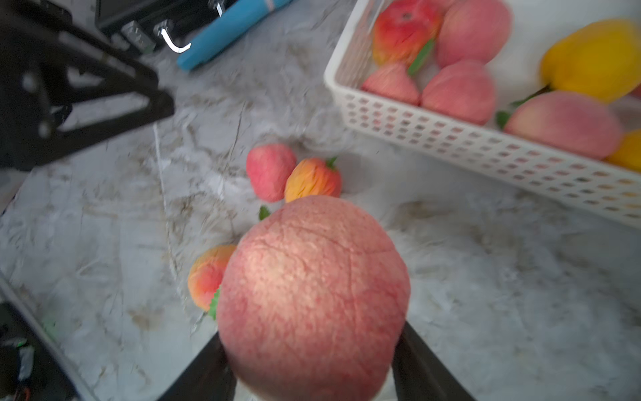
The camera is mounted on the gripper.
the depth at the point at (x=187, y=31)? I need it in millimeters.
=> About 393 mm.
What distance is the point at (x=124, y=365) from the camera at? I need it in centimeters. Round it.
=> I'd say 29 cm.
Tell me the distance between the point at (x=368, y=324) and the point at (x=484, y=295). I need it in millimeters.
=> The distance is about 226 mm.
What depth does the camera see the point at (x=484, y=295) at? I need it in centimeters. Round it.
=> 22 cm from the camera.
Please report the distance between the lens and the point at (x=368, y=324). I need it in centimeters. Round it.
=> Around 7 cm.
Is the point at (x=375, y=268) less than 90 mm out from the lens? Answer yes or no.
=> yes
